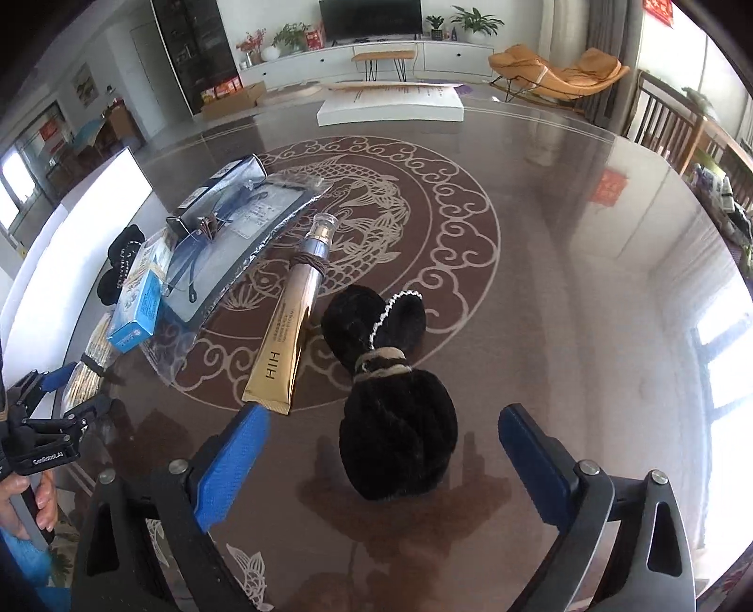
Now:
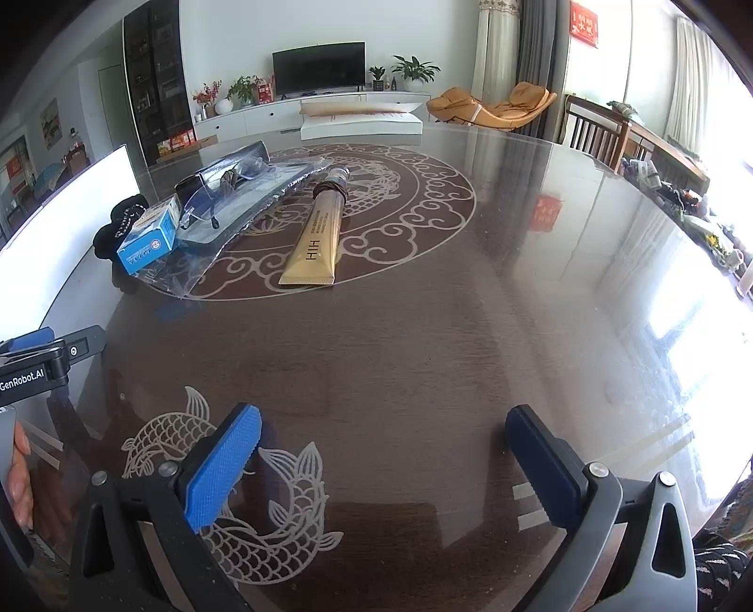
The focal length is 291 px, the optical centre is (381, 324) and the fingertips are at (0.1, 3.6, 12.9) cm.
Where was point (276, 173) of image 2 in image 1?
[266, 204]
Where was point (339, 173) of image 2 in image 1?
[322, 226]
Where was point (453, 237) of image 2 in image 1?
[441, 350]
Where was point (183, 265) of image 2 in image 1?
[172, 336]
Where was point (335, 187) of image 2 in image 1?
[309, 259]
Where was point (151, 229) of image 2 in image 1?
[131, 315]
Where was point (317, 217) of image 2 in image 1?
[282, 314]
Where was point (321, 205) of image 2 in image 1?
[289, 293]
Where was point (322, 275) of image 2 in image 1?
[279, 399]
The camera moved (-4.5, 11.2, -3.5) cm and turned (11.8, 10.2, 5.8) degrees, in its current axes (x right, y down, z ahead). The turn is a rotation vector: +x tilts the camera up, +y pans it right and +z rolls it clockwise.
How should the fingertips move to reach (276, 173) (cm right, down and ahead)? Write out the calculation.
Match in image 1: (266, 204)
Lens distortion: too large to triangulate
Estimated depth ≈ 26.7 cm
Right of the camera ≈ -11.2 cm
Down from the camera ≈ -16.1 cm
Offset = (right, down, depth) - fingertips = (-11.2, -16.1, 26.7) - (0.1, 3.6, 12.9) = (-11.3, -19.7, 13.8) cm
If I closed now, would that point be between the fingertips? no
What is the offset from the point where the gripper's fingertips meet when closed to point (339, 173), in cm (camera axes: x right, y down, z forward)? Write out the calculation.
Match in image 1: (322, 226)
Lens distortion: too large to triangulate
Estimated depth ≈ 23.3 cm
Right of the camera ≈ -3.7 cm
Down from the camera ≈ -13.5 cm
Offset = (right, down, depth) - fingertips = (-3.7, -13.5, 23.3) - (0.1, 3.6, 12.9) = (-3.8, -17.1, 10.4) cm
If I closed now, would that point be between the fingertips? no
